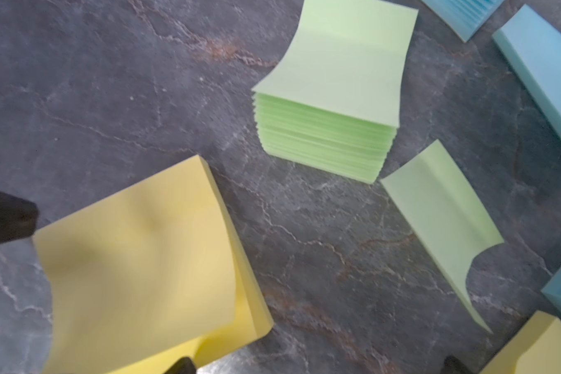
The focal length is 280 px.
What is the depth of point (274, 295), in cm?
12.5
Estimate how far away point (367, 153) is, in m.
0.10
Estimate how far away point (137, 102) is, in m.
0.13
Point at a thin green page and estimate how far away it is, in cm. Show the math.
Location: (432, 194)
Endpoints: (432, 257), (490, 217)
Size in the image = √((490 − 432)² + (257 − 217)²) = 70 px
True size ≈ 3.1 cm
Depth = focal length × true size ÷ size in the image = 280 × 3.1 ÷ 70 = 12.4 cm
